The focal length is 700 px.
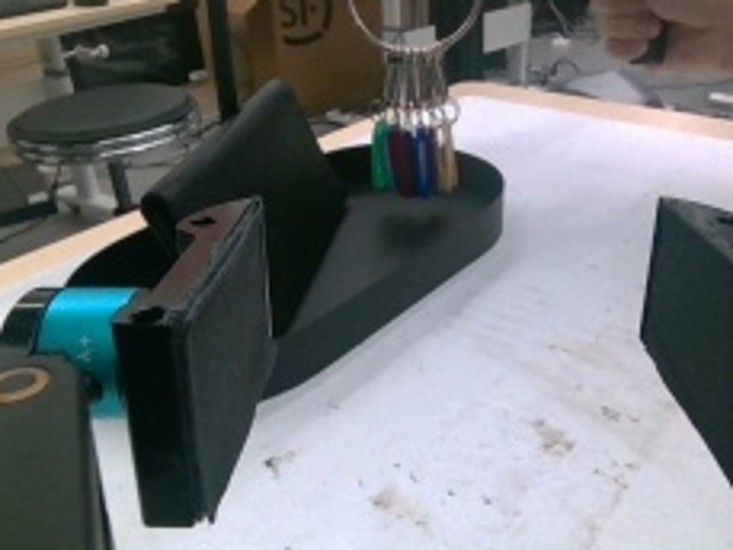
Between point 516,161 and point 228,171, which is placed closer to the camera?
point 228,171

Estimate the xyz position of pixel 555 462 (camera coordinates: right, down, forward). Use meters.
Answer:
(0.074, 0.073, 0.273)

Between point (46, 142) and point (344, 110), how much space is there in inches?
67.98

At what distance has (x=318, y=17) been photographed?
255.3 centimetres

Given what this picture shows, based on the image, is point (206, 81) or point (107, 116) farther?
point (206, 81)

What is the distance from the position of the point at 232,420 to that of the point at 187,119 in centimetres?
120.3

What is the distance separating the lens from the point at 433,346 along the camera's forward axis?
13.66 inches

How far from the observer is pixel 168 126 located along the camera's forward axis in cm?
117.8

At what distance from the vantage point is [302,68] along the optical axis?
260.6cm

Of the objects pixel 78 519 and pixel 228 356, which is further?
pixel 228 356

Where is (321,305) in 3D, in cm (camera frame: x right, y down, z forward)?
(-2.4, 1.6, 38.9)

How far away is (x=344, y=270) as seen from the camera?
421 millimetres

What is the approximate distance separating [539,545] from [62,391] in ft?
0.689

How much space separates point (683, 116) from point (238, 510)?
0.606 metres

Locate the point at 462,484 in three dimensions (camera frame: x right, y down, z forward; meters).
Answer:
(0.037, 0.080, 0.267)

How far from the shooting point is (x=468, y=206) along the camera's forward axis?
47.8cm

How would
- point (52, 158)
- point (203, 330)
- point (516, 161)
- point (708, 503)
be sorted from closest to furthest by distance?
point (203, 330), point (708, 503), point (516, 161), point (52, 158)

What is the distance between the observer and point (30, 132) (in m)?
1.122

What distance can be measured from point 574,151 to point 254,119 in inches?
11.76

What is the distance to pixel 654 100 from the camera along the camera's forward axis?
6.648ft

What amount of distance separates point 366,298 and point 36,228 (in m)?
1.903

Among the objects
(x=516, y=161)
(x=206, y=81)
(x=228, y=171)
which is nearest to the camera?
(x=228, y=171)

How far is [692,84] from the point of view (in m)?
2.900
